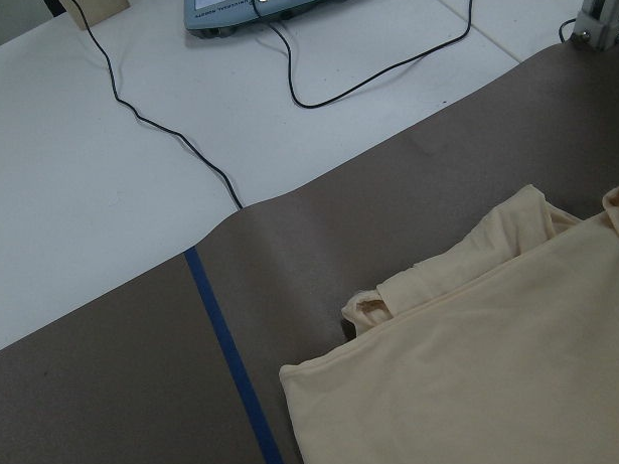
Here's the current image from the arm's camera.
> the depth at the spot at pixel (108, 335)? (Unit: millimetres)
352 millimetres.
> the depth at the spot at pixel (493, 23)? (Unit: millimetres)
580 millimetres.
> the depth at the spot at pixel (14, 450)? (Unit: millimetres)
322 millimetres.
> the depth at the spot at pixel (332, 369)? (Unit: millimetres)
286 millimetres.
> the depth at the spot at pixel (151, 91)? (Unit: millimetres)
663 millimetres.
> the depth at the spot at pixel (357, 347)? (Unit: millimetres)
288 millimetres.
